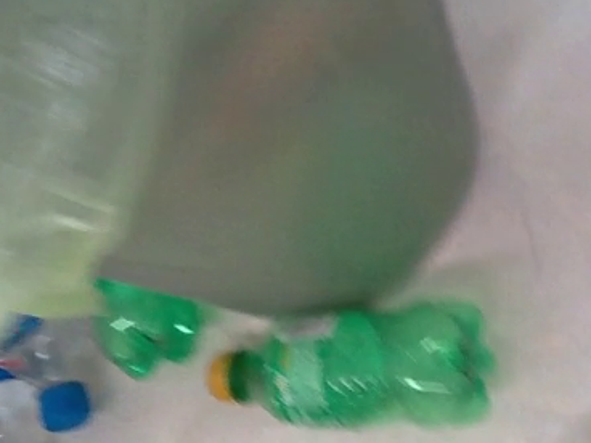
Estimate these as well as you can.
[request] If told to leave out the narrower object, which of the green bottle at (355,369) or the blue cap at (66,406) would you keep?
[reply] the green bottle
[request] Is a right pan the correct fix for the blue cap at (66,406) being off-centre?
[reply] no
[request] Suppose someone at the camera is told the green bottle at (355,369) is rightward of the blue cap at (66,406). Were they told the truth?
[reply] yes
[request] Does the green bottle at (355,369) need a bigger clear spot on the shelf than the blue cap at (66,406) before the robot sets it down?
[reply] yes
